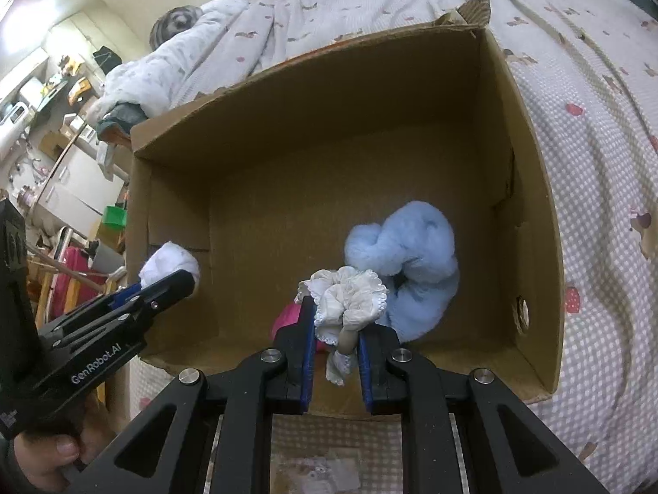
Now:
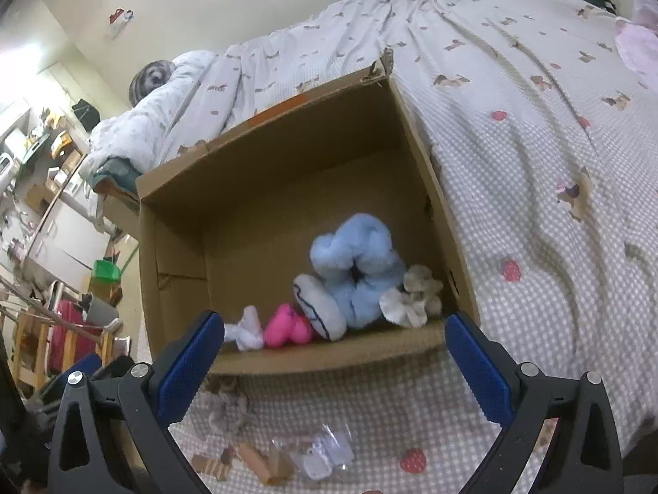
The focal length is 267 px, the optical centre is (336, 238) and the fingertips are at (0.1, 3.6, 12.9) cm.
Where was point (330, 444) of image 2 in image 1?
[335, 470]
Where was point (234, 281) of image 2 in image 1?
[243, 258]
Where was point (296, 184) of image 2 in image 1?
[331, 148]
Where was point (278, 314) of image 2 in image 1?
[292, 309]
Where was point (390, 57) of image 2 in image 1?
[485, 4]
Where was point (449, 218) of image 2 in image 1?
[555, 233]
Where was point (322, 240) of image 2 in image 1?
[364, 231]
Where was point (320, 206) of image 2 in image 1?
[359, 180]
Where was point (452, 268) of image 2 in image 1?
[525, 294]
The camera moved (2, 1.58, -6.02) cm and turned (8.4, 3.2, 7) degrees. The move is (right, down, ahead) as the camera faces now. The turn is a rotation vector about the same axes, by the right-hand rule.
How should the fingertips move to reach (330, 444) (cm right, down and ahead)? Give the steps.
Match in image 1: (335, 470)
Lens distortion: too large to triangulate
Depth by eye ≈ 18.0 cm
Right of the camera ≈ -0.5 cm
Down from the camera ≈ 17.9 cm
From the fingertips = (right, down, depth) - fingertips = (-0.5, 17.9, 18.0) - (0.1, 3.6, 12.9) = (-0.6, 14.3, 5.1) cm
Would the fingertips close on that exact spot? no
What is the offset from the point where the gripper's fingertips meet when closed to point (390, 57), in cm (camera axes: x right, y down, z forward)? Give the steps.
Match in image 1: (485, 4)
Lens distortion: too large to triangulate
Depth by eye ≈ 17.0 cm
Right of the camera ≈ 4.2 cm
Down from the camera ≈ -14.1 cm
From the fingertips = (right, down, depth) - fingertips = (4.2, -14.1, 17.0) - (0.1, 3.6, 12.9) = (4.1, -17.7, 4.1) cm
Would the fingertips close on that exact spot? no
